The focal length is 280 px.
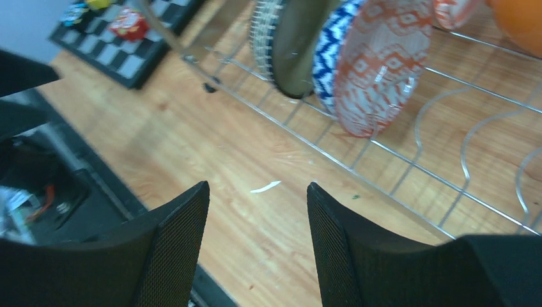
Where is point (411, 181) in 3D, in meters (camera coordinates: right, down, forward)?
(0.133, 0.028, 0.255)

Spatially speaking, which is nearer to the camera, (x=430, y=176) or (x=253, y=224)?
(x=430, y=176)

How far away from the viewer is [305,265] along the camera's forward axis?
26.2cm

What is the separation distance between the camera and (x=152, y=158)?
37.4 centimetres

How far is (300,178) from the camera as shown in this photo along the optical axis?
29.3cm

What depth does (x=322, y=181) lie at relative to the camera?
0.284m

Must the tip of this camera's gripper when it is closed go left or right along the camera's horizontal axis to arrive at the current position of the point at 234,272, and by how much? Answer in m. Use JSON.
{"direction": "left", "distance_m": 0.029}

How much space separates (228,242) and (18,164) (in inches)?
12.44

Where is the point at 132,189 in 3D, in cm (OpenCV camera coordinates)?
(-18.2, 5.0, 36.7)

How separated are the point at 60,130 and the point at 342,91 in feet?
1.574

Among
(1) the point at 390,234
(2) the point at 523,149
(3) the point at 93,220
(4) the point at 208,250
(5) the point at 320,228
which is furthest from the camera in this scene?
(3) the point at 93,220

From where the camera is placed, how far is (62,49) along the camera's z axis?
55.2cm

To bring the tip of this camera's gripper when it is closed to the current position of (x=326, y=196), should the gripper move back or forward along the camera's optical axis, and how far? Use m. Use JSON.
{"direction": "back", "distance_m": 0.029}

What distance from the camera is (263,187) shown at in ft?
0.996

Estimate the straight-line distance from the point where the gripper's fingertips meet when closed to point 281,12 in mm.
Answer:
129

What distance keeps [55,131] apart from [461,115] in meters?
0.593

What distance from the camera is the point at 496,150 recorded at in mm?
241

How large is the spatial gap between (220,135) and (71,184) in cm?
24.4

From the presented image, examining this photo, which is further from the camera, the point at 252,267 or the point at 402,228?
the point at 252,267

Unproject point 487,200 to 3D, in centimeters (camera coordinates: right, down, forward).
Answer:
(18.6, 4.1, 23.0)

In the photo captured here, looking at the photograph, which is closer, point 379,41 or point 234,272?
point 379,41

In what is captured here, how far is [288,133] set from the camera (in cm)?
31.7

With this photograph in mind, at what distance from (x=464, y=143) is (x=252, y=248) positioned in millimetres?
227

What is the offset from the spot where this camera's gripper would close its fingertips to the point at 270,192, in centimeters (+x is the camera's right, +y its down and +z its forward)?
(0.8, 2.4, 15.0)

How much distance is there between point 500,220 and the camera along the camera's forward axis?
223mm

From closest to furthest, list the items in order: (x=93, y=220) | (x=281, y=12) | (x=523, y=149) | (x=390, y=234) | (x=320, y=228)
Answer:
(x=390, y=234) → (x=320, y=228) → (x=281, y=12) → (x=523, y=149) → (x=93, y=220)

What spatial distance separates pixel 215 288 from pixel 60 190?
11.46 inches
